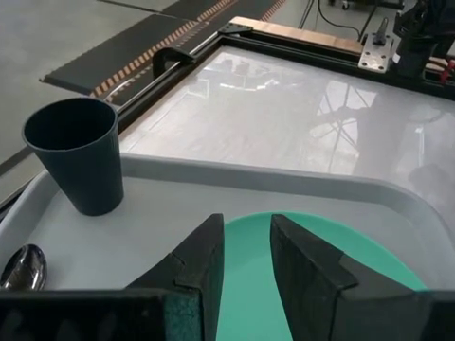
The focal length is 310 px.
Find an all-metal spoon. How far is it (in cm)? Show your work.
Pixel: (24, 270)
Edge pixels: (5, 267), (45, 267)
Apparent size = 45 - 5 = 40 px
True size: about 3.7 cm
Depth = focal length * true size / apparent size = 310 * 3.7 / 40 = 28.7 cm
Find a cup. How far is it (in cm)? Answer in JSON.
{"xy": [78, 155], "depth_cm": 27.4}
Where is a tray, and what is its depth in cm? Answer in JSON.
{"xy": [198, 185], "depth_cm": 38.9}
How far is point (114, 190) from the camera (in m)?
0.333
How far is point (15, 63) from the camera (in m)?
2.366
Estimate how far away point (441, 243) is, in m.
0.318
